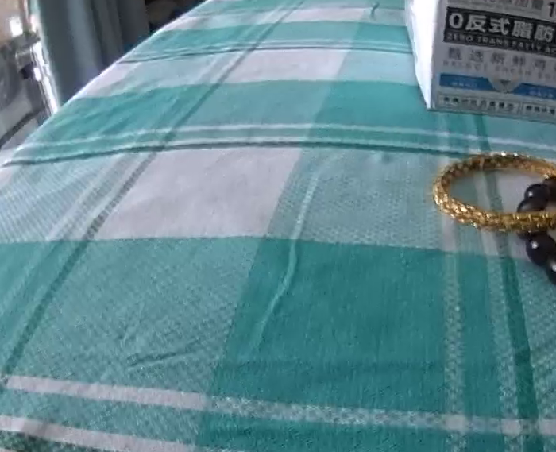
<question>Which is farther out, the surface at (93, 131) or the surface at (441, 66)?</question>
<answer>The surface at (93, 131)</answer>
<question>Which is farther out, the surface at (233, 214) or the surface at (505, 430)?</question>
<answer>The surface at (233, 214)</answer>
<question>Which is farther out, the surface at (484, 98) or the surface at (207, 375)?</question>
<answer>The surface at (484, 98)</answer>
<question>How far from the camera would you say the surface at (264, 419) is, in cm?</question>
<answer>12.5 cm</answer>
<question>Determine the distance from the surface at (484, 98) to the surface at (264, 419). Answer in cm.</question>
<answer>22.4 cm</answer>
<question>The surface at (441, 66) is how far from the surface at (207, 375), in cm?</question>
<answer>21.1 cm</answer>
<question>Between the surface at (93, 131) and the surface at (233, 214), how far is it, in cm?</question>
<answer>15.5 cm</answer>
